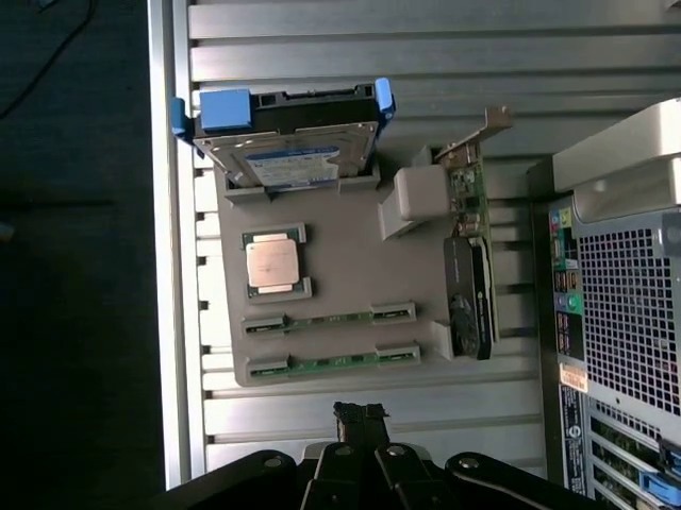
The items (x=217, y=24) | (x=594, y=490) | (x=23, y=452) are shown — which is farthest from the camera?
(x=23, y=452)

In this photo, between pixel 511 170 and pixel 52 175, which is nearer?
pixel 511 170

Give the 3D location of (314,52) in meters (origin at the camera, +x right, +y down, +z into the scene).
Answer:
(-0.023, -0.193, 0.387)

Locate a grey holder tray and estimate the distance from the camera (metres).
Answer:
(351,260), 0.370 metres

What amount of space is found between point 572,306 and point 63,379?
4.458 feet

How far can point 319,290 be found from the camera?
368mm

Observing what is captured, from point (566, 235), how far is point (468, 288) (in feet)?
0.345

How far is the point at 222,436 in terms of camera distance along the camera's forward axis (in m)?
0.373

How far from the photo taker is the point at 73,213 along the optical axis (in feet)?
4.040

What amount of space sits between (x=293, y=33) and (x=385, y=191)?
0.173 meters

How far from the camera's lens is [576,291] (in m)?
0.332

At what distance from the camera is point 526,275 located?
1.251ft

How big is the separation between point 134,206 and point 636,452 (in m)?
1.278

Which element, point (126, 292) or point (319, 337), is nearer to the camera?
point (319, 337)

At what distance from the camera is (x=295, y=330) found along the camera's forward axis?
366 millimetres

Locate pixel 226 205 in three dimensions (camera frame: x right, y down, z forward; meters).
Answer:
(-0.101, -0.048, 0.371)

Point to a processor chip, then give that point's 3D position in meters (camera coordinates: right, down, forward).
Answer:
[273,262], at (-0.055, 0.003, 0.354)

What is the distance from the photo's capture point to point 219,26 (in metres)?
0.385

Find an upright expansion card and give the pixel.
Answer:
(468, 288)

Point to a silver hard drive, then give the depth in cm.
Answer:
[288, 159], 27.2 cm

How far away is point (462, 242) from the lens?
31.1 centimetres
